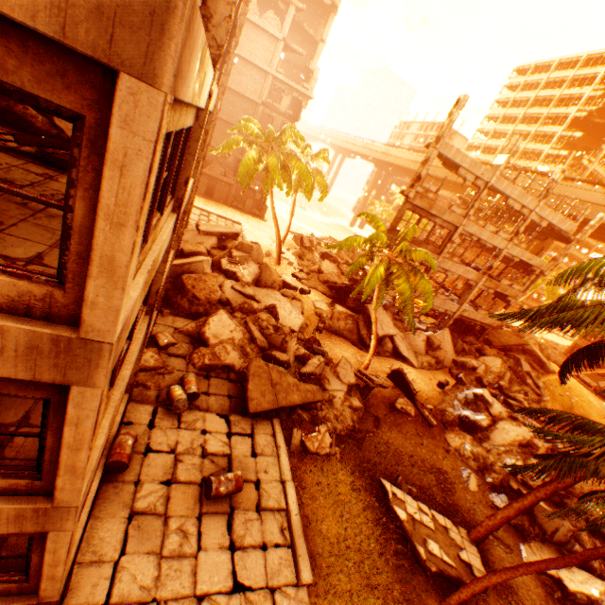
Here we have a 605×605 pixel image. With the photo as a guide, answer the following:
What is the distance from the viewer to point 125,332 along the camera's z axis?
3.72 metres

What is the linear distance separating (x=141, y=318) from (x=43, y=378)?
15.3ft

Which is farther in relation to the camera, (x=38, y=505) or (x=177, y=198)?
(x=177, y=198)

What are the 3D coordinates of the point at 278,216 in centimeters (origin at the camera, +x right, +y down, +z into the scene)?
(-383, -1360, 4809)

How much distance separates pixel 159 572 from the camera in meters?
6.66

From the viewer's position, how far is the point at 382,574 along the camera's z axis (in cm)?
850

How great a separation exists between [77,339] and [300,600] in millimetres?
8342

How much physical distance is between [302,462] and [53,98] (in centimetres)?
1141

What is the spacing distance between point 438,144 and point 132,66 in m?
20.2

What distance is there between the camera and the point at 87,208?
2.55 metres

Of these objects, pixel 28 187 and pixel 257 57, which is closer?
pixel 28 187

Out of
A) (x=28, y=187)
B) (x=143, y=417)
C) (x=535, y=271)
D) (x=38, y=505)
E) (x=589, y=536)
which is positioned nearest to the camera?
(x=38, y=505)

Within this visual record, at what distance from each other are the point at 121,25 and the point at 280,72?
39134 mm

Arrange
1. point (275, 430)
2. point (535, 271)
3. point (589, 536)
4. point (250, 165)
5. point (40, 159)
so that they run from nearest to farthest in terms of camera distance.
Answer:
point (40, 159) → point (275, 430) → point (589, 536) → point (250, 165) → point (535, 271)

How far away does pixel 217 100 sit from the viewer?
14.5 meters

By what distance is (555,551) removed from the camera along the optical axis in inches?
478

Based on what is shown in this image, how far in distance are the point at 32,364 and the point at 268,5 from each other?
149ft

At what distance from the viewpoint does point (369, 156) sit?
7506 cm

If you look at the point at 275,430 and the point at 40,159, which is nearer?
the point at 40,159

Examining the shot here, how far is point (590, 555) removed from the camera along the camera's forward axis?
22.9 feet

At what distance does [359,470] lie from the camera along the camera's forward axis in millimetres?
12602

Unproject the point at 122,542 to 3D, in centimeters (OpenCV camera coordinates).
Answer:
(-405, 539, 680)

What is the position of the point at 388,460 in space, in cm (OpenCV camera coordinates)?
(385, 712, 1360)
